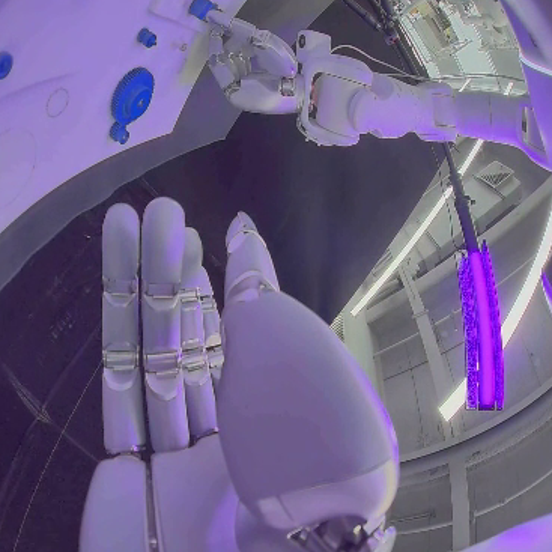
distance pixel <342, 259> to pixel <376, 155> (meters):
0.567
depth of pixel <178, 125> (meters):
0.349
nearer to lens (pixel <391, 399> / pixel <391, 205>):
pixel <391, 205>
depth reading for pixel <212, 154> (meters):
0.909
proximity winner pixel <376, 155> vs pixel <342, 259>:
pixel <376, 155>
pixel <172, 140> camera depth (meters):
0.372
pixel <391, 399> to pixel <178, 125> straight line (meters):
3.033
